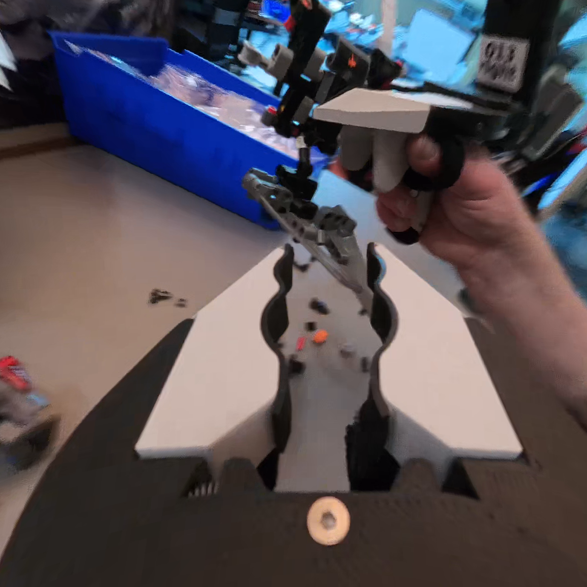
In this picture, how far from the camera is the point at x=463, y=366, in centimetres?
The point at x=463, y=366 sits about 7.5 centimetres away.
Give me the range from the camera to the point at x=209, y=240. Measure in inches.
About 15.2 inches from the camera.
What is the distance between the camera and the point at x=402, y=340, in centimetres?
About 8.3 centimetres.
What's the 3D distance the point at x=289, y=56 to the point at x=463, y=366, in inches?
Roughly 6.6 inches.
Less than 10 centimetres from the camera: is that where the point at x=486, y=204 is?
nope
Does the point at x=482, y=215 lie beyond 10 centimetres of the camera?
yep
